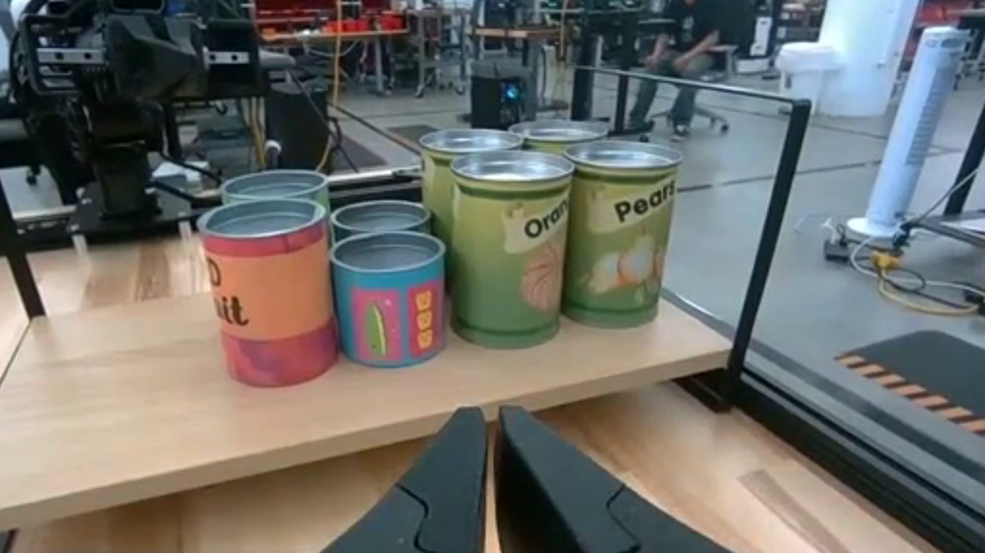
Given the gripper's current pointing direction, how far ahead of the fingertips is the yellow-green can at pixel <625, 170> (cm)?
About 26.0 centimeters.
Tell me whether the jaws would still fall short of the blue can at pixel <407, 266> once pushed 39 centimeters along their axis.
no
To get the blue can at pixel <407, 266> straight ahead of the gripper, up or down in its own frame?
The gripper should go down.
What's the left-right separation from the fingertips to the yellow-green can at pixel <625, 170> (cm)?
My estimate is 9.6 centimeters right.
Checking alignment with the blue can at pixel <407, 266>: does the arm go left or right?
Looks like left.
